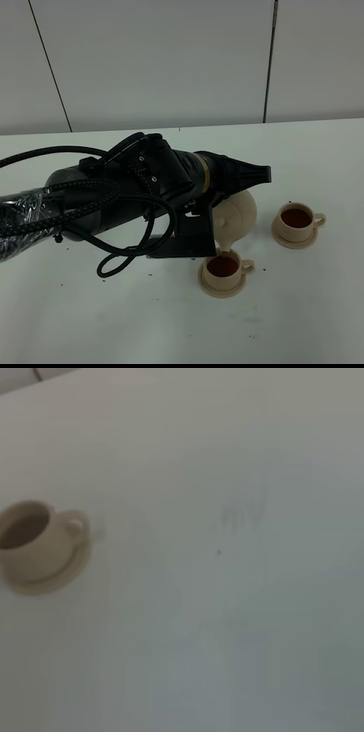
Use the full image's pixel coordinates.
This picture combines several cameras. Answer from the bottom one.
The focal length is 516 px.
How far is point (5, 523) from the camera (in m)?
0.411
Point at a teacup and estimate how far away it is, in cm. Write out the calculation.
Location: (31, 539)
Edge pixels: (37, 500), (37, 587)
Apparent size = 587 - 500 = 87 px
Real size ≈ 7.0 cm
Depth = focal length × real size / apparent size = 516 × 7.0 / 87 = 41.5 cm
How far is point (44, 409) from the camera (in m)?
0.577
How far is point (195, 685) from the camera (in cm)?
35.5
